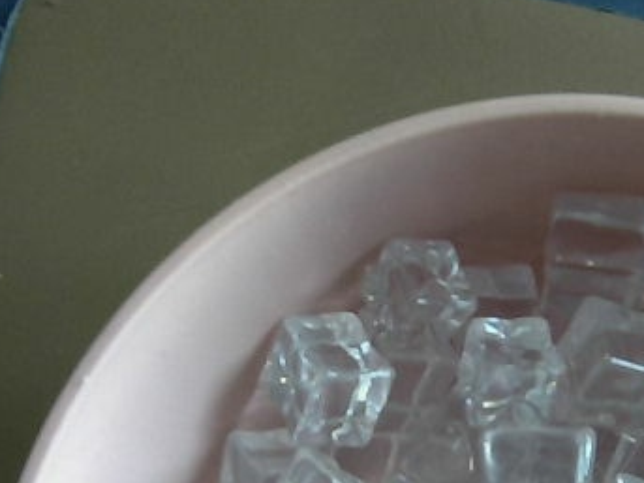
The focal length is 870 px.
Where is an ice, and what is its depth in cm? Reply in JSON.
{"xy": [327, 376], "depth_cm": 19.2}
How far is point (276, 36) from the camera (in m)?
0.260
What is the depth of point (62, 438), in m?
0.154
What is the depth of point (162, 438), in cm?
18.3
